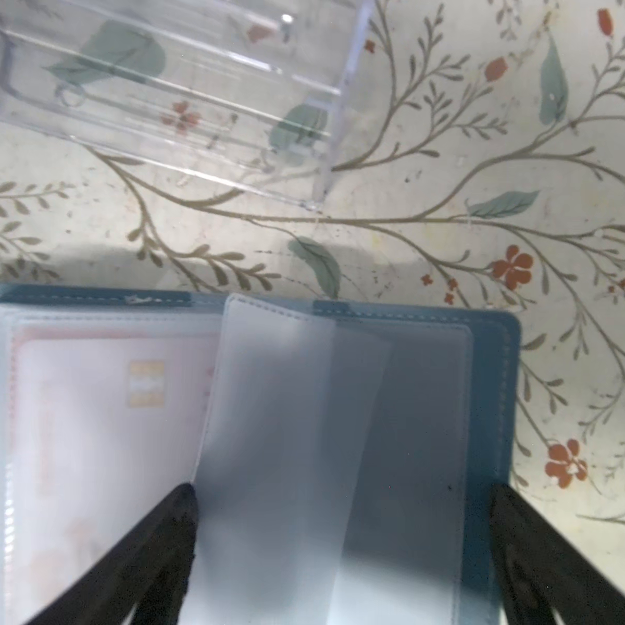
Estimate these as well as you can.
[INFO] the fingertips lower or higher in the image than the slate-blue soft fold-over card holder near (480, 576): higher
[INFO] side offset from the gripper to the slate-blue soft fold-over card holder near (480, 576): 4 cm right
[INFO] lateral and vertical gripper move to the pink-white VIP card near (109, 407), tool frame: 6 cm left, then 3 cm up
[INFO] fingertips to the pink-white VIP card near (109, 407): 6 cm
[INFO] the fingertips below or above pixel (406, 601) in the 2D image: above
